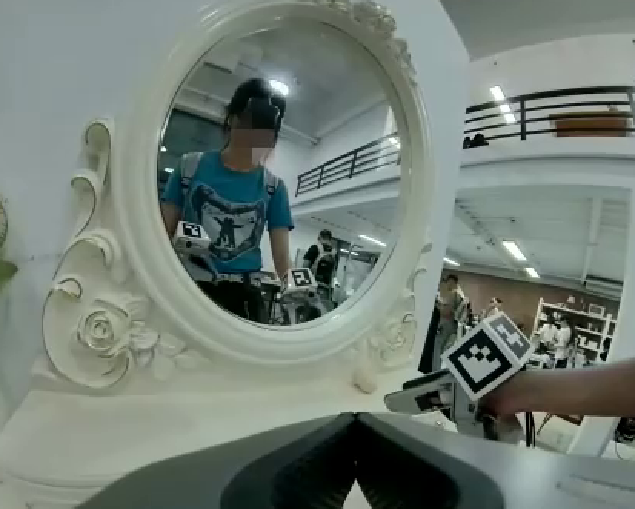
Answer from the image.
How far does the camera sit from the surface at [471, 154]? 234.2 cm, roughly.
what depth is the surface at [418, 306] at The surface at [418, 306] sits about 52.7 cm away.
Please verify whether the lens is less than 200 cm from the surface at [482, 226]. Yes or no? no
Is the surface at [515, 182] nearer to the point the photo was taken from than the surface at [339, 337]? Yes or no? no
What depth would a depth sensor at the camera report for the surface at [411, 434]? Close to 6.2 cm.
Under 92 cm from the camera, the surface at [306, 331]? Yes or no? yes
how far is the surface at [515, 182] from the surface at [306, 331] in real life 268.8 cm
